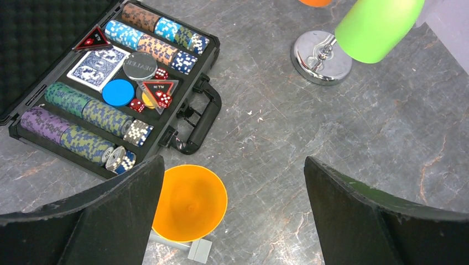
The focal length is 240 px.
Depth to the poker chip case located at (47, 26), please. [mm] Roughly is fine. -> Around 388 mm.
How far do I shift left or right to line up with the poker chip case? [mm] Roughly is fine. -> Probably 308 mm left.
